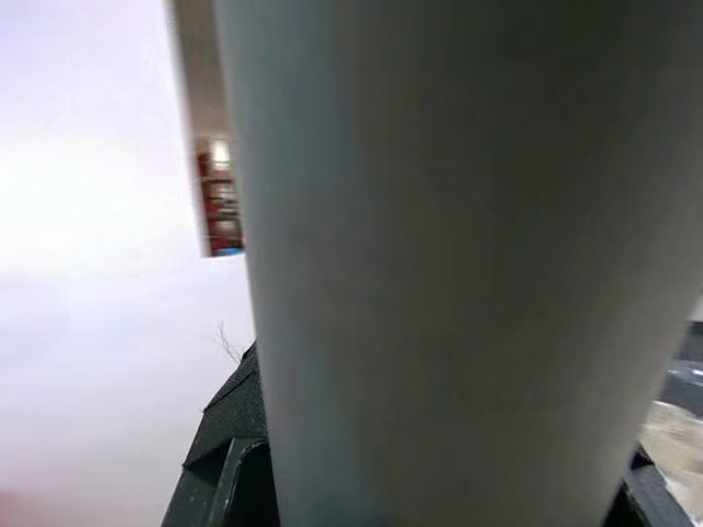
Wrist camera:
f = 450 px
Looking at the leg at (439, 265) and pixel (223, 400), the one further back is pixel (223, 400).
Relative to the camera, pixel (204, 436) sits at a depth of seven centimetres.
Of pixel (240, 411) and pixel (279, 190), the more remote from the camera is pixel (240, 411).
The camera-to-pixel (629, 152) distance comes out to five centimetres.
